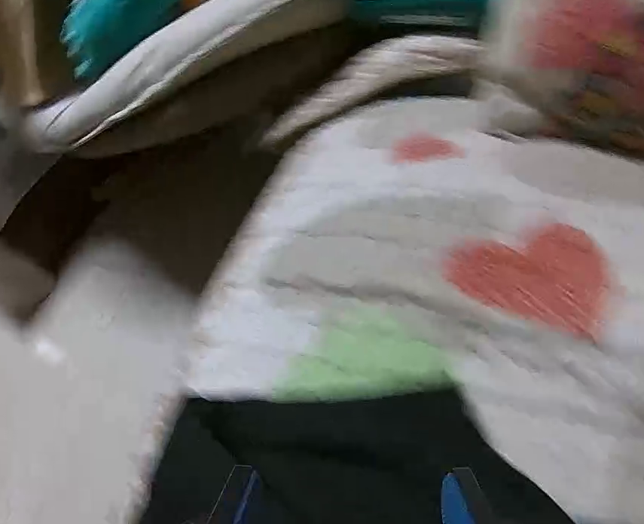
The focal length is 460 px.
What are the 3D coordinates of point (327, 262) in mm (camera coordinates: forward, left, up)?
(279, -3, 0)

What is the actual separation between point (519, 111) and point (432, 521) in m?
0.27

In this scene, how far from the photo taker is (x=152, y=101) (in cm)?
42.6

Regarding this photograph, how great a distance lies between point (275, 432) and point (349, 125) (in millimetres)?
257

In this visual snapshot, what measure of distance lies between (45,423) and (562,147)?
925 millimetres

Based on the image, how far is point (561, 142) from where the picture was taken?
0.923 feet

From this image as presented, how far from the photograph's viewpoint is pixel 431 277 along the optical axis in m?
0.25

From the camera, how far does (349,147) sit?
348mm

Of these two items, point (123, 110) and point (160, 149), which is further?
point (160, 149)

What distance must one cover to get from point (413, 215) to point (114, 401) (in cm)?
66.7

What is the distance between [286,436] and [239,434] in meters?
0.03

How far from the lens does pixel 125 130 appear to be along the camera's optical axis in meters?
0.48

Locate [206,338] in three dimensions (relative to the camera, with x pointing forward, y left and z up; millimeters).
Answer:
(289, 74, -48)

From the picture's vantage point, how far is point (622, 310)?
20.2 centimetres

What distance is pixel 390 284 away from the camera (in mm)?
253

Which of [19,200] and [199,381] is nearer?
[199,381]

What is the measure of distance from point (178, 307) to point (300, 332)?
60.7cm

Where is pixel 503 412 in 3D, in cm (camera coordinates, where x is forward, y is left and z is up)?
(19.5, -8.5, -6.8)

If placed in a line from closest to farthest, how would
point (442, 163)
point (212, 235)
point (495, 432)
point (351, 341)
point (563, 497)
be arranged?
point (563, 497) < point (495, 432) < point (351, 341) < point (442, 163) < point (212, 235)

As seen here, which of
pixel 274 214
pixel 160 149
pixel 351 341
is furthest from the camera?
pixel 160 149

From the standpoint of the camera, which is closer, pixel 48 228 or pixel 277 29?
pixel 277 29

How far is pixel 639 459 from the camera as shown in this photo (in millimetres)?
161

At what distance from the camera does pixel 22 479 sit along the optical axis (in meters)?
0.69
